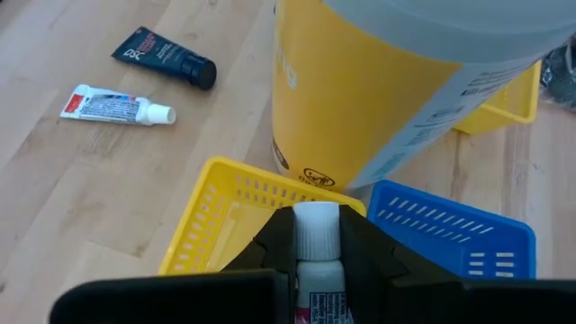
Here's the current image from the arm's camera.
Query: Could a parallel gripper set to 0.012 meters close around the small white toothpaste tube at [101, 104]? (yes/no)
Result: no
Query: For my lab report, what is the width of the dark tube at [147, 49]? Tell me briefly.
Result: About 0.031 meters, judging by the image.
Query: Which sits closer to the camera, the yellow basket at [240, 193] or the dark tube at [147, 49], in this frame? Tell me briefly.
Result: The yellow basket, it seems.
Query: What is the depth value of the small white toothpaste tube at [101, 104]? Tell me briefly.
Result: Maybe 0.254 meters.
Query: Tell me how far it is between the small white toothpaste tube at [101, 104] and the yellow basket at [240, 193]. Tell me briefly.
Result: Roughly 0.150 meters in a straight line.
